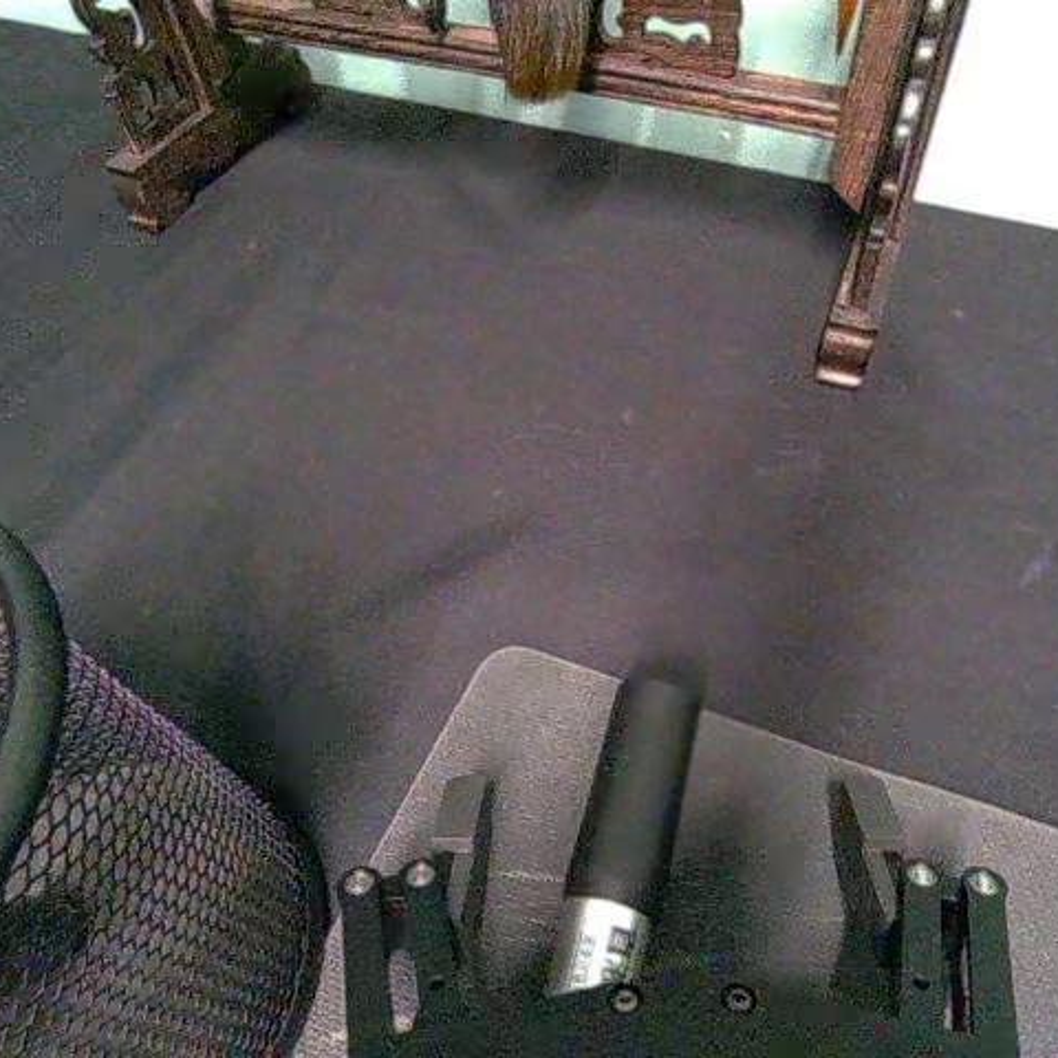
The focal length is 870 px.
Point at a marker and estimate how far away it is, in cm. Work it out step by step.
Pixel: (629, 827)
Edge pixels: (583, 824), (673, 846)
Size in pixels = √((673 - 583)² + (846 - 824)²) = 93 px
Actual size ≈ 1.8 cm
Depth = focal length · actual size / size in pixels = 870 · 1.8 / 93 = 16.8 cm
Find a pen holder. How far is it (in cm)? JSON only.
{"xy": [146, 929], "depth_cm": 11.8}
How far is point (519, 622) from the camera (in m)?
0.212
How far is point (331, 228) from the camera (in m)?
0.309
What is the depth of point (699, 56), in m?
0.246
